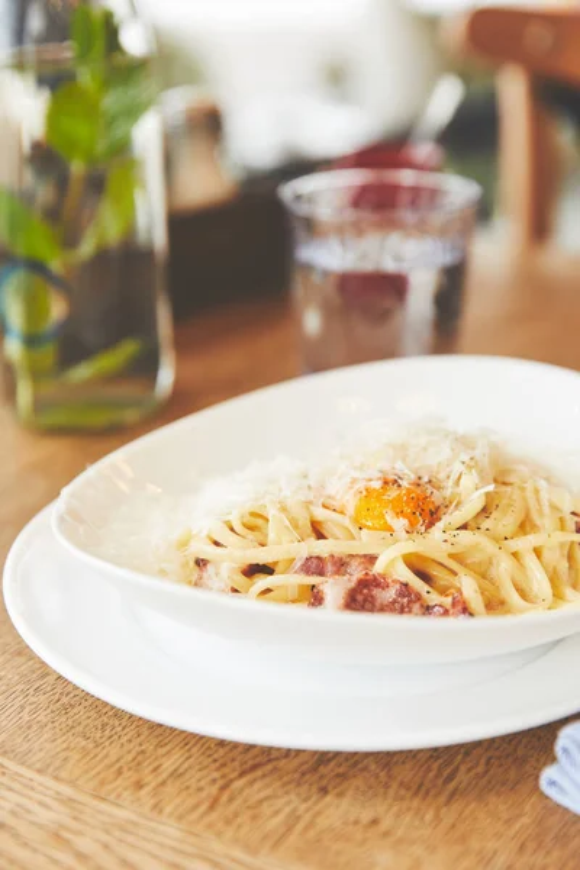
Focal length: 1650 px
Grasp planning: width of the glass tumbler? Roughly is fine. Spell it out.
Eight centimetres.
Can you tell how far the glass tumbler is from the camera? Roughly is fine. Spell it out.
Seventy-one centimetres.
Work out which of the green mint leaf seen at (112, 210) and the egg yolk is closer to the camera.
The egg yolk.
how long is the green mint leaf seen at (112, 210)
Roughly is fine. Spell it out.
Five centimetres.
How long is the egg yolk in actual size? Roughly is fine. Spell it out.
Three centimetres.
